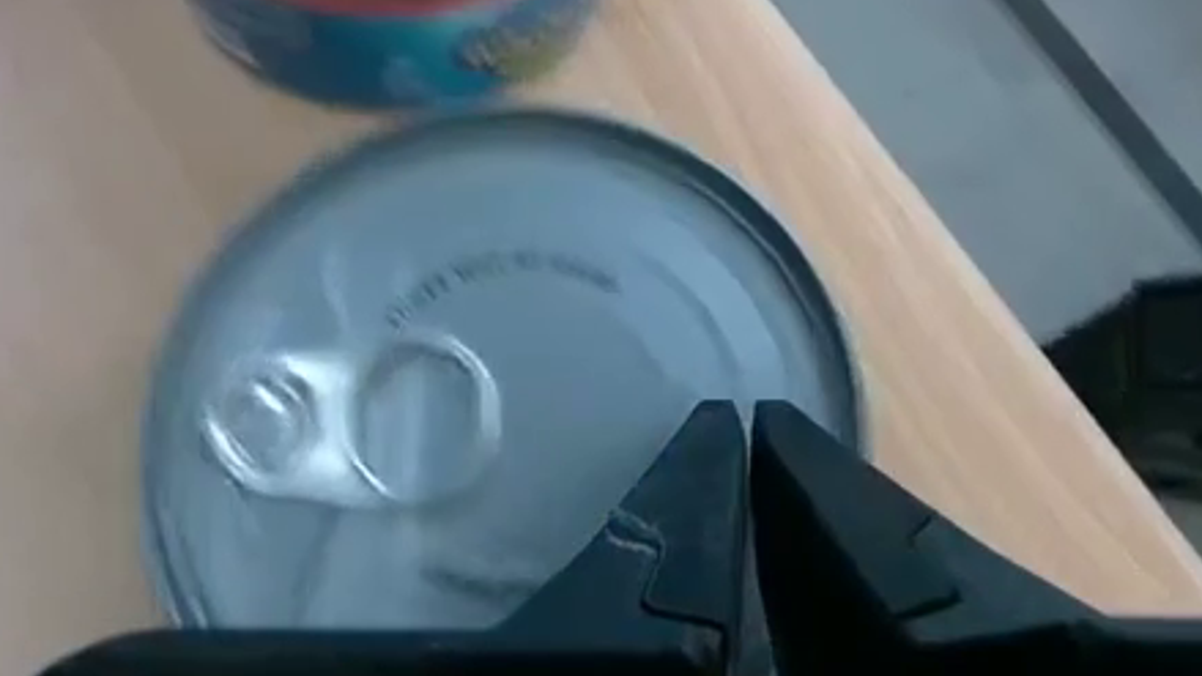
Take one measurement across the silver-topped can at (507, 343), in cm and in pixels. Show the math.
Real size ≈ 9.8 cm
Endpoints: (147, 523), (767, 215)
Apparent size = √((767 − 147)² + (523 − 215)²) = 692 px
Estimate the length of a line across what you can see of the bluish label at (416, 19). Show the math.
Real size ≈ 6.3 cm
Endpoints: (204, 29), (590, 12)
Apparent size = √((590 − 204)² + (29 − 12)²) = 386 px
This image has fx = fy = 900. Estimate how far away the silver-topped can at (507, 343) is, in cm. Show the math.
Depth = focal length × real size / apparent size = 900 × 9.8 / 692 = 12.7 cm
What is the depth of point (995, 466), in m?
0.149
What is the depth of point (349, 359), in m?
0.127
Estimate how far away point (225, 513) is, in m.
0.118
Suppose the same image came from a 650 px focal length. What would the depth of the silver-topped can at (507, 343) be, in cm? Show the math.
Depth = focal length × real size / apparent size = 650 × 9.8 / 692 = 9.2 cm
